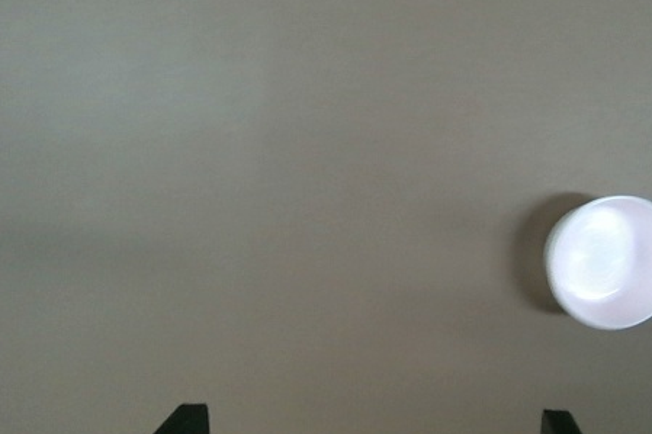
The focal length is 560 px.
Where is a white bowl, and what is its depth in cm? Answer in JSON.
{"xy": [614, 251], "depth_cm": 52.5}
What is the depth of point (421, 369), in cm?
54.1
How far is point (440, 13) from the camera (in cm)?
50.0
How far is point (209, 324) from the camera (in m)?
0.52
